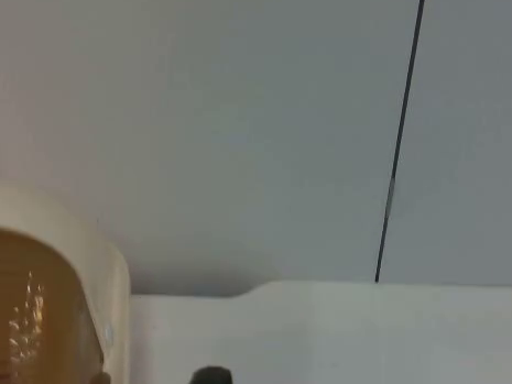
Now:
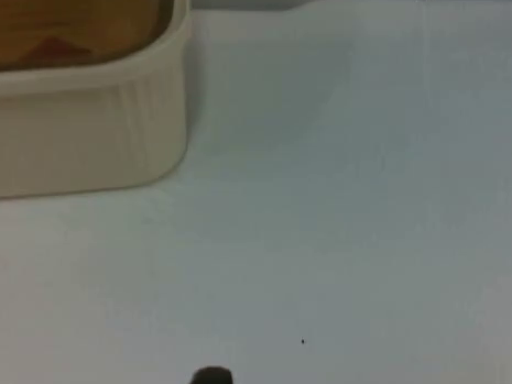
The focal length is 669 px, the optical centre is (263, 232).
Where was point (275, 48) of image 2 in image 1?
[225, 349]
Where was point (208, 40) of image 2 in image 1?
[155, 336]
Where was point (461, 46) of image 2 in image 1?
[418, 347]
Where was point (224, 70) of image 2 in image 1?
[170, 381]
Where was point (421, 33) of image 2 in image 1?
[375, 328]
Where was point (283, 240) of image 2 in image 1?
out of view
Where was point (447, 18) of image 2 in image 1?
[401, 307]
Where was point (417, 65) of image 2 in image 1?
[374, 374]
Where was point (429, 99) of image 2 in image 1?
out of view
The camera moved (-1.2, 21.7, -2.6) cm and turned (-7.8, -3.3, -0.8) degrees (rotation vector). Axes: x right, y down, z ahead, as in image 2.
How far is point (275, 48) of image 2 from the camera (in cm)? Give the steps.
In image 1: (225, 349)
Lens distortion: small
With the camera's turn undone = (225, 349) rotated by (7.8, 3.3, 0.8) degrees = (263, 256)
Shift in y = 256 - 48 = 208 px
Pixels from centre = 256 - 232 = 24 px
Depth = (focal length * move down - pixels from centre * move ahead) / shift = (669 * 21.7 - 24 * (-2.6)) / 208 = (14517.3 - (-62.4)) / 208 = 14579.7 / 208 = 70.1 cm
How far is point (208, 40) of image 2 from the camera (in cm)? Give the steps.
In image 1: (155, 336)
Lens distortion: small
With the camera's turn undone = (155, 336) rotated by (7.8, 3.3, 0.8) degrees = (195, 242)
Shift in y = 242 - 40 = 202 px
Pixels from centre = 242 - 232 = 10 px
Depth = (focal length * move down - pixels from centre * move ahead) / shift = (669 * 21.7 - 10 * (-2.6)) / 202 = (14517.3 - (-26)) / 202 = 14543.3 / 202 = 72.0 cm
